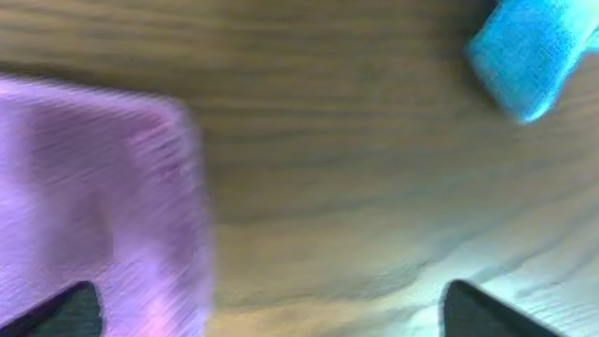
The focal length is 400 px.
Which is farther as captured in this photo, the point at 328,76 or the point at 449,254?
the point at 449,254

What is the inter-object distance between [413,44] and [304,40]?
0.161 ft

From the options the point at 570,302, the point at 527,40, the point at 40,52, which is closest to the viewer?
the point at 40,52

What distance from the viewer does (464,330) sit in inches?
3.51

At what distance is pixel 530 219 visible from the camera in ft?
0.667

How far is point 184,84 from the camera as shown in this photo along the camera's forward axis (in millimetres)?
123

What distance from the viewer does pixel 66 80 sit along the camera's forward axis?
108mm

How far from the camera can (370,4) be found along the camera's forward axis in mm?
152

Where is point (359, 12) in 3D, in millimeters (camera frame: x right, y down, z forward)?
(22, -59, 151)

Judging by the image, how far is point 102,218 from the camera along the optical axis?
115mm

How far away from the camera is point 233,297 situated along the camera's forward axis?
13.6 cm

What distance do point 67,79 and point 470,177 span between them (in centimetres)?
16.4

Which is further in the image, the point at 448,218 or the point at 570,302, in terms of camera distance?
the point at 570,302

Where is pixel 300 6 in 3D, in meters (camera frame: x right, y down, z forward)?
(0.000, -0.057, 0.139)

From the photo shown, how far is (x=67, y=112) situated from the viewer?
10.8cm

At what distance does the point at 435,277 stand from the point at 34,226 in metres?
0.156

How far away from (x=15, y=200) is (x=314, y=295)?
0.105m

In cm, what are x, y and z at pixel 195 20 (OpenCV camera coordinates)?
(-3.3, -4.7, 12.3)

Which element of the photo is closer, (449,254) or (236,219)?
(236,219)

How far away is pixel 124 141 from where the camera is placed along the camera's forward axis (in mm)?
116

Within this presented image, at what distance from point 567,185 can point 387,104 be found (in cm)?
12.2

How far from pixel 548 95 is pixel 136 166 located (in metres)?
0.159

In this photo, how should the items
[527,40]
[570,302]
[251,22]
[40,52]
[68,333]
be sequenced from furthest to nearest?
[570,302]
[527,40]
[251,22]
[40,52]
[68,333]
